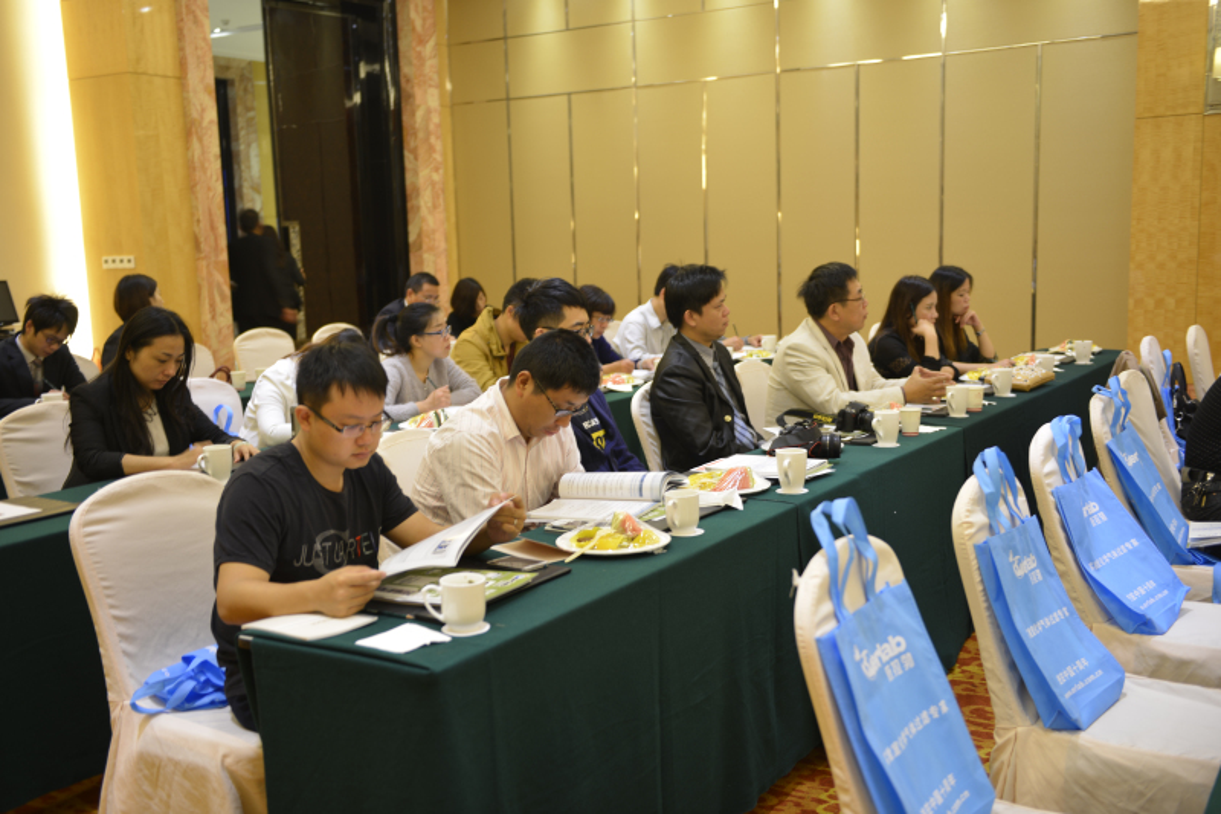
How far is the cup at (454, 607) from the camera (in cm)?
236.5
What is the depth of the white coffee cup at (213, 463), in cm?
364.8
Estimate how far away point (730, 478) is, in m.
3.47
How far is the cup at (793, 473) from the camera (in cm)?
344.8
